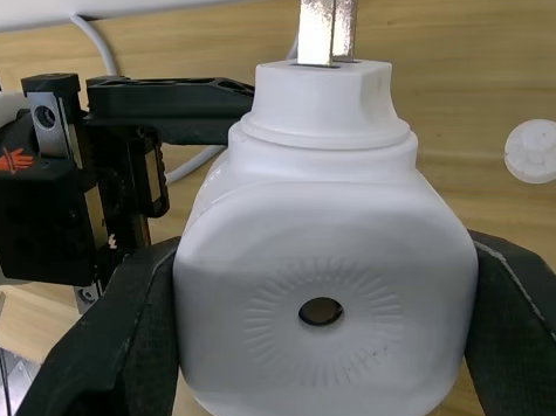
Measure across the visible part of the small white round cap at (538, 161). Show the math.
True size ≈ 3.1 cm
Edge pixels: (538, 119), (538, 184)
Size in pixels = 184 - 119 = 65 px
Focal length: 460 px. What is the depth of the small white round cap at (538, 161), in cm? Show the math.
Distance from the camera = focal length * true size / size in pixels = 460 * 3.1 / 65 = 21.9 cm
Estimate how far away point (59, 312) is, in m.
0.373
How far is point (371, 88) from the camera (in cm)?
7.7
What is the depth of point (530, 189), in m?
0.225
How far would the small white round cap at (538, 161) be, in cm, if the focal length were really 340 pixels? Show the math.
Distance from the camera = focal length * true size / size in pixels = 340 * 3.1 / 65 = 16.2 cm
